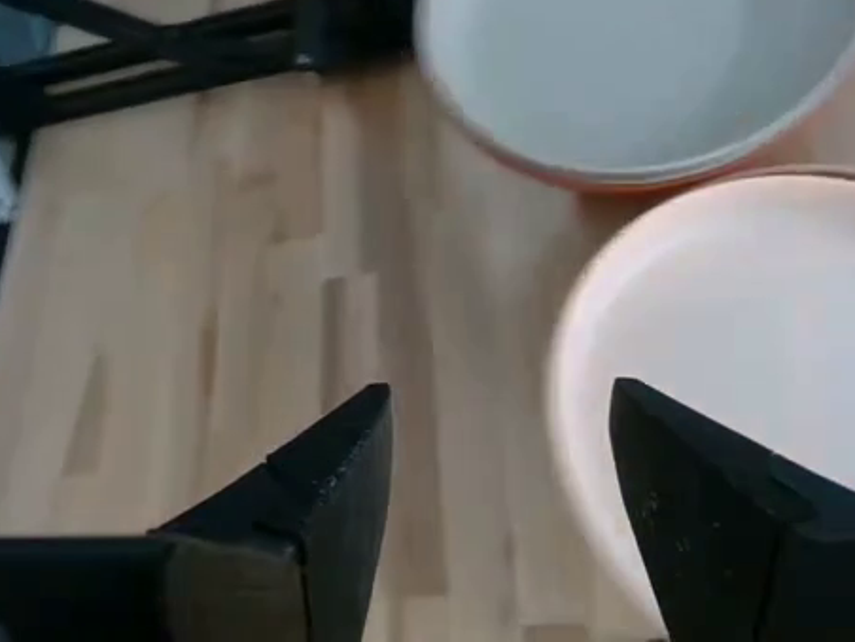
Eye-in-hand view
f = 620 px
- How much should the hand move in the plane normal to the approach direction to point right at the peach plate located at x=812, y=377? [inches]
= 5.1 to the right, 2.1 down
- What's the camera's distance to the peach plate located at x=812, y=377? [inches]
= 9.2
